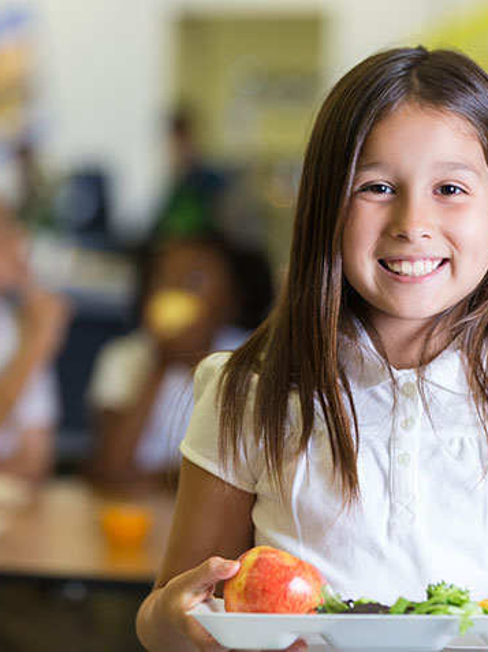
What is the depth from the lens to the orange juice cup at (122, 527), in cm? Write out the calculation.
Edges: (98, 523), (152, 523)
Physical size across the line of sight: about 6.6 cm
Apparent size = 152 - 98 = 54 px
Focal length: about 2080 px
Distance = focal length * physical size / apparent size = 2080 * 6.6 / 54 = 254.2 cm
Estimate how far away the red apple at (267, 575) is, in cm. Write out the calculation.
Edges: (224, 585), (324, 585)
Physical size across the line of sight: about 7.1 cm
Apparent size = 324 - 224 = 100 px
Distance = focal length * physical size / apparent size = 2080 * 7.1 / 100 = 147.7 cm
